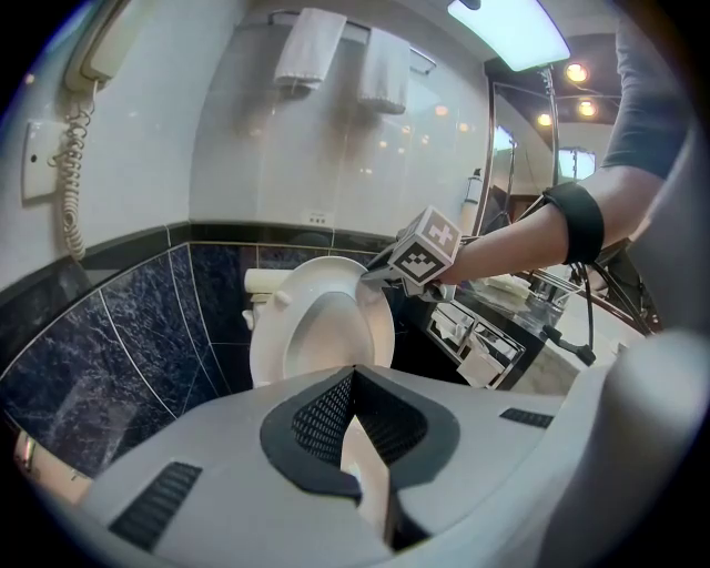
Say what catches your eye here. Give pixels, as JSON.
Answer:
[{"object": "raised seat", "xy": [273, 327]}]

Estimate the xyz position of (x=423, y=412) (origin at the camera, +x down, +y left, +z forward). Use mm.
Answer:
(52, -29, 54)

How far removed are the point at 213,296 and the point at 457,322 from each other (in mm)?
818

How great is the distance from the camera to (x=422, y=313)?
631 millimetres

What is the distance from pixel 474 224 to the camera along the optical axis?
716mm

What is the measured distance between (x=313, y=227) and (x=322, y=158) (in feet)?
0.71

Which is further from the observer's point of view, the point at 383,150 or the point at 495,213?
the point at 495,213

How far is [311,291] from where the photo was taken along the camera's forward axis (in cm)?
35.5

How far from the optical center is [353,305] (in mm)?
378

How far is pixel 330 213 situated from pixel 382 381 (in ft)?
1.67

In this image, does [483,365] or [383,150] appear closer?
[483,365]

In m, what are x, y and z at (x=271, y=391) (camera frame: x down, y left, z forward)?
(0.056, 0.041, 0.072)

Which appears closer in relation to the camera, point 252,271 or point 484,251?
point 484,251

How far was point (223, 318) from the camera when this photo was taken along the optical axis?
1.727ft

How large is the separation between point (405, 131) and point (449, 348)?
30.27 inches

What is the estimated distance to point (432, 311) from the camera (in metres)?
0.58

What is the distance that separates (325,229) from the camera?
0.52m

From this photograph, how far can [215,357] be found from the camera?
572mm
